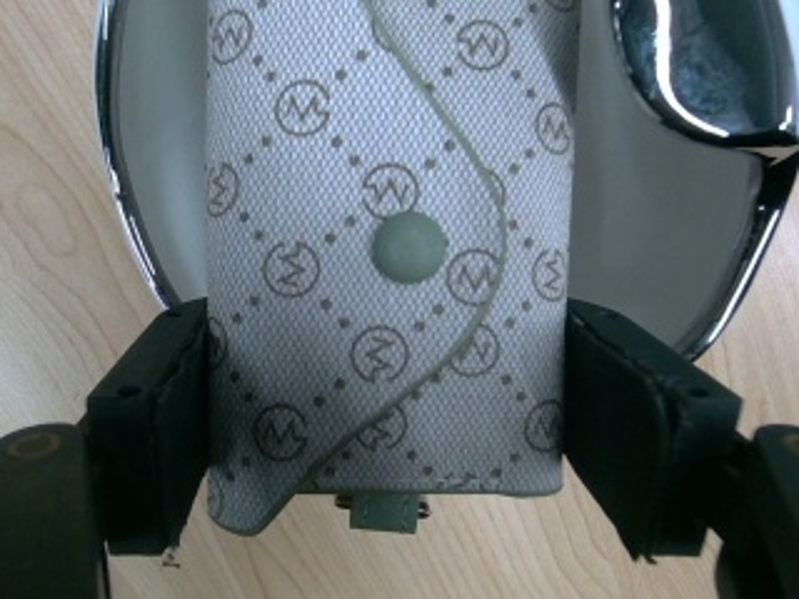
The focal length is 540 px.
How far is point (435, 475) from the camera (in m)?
0.081
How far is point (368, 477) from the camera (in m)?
0.081
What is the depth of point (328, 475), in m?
0.080
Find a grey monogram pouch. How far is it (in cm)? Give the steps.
Pixel: (385, 250)
Edges: (208, 267), (565, 267)
Size in pixels = 565 - 208 = 357 px
Physical size ≈ 5.2 cm
Distance = focal length × physical size / size in pixels = 540 × 5.2 / 357 = 7.9 cm
